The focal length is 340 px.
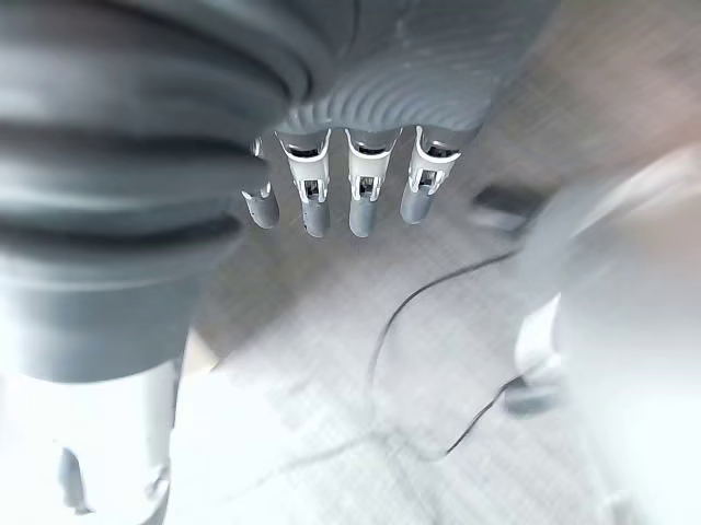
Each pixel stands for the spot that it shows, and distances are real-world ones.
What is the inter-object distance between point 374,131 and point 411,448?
0.730 metres

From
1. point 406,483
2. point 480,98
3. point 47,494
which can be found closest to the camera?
point 47,494

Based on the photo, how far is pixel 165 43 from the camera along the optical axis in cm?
4.6

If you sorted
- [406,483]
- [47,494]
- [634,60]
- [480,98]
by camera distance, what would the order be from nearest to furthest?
1. [47,494]
2. [480,98]
3. [634,60]
4. [406,483]

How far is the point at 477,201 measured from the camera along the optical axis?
597 mm

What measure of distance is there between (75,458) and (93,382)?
0.070 feet

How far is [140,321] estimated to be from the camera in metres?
0.064

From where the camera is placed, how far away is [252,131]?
69 mm

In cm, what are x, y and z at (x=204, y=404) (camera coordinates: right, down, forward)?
(-32.2, 31.0, 86.2)

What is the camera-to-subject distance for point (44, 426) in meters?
0.068

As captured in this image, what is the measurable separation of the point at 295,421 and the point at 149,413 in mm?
778

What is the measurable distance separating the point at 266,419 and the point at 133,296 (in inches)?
32.59

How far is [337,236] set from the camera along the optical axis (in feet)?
2.254

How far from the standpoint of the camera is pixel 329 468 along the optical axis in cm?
78.0

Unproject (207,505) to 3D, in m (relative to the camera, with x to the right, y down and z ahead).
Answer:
(-0.329, 0.591, 0.907)

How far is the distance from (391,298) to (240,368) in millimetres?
398

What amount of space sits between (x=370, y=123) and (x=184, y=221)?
63 millimetres

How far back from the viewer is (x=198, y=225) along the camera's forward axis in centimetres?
6.6

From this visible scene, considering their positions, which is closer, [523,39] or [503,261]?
[523,39]

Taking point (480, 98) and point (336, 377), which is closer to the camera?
point (480, 98)

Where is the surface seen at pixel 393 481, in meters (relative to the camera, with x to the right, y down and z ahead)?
(0.126, 0.428, 0.735)

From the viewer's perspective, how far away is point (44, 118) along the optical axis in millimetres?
46

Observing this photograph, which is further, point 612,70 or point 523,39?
point 612,70
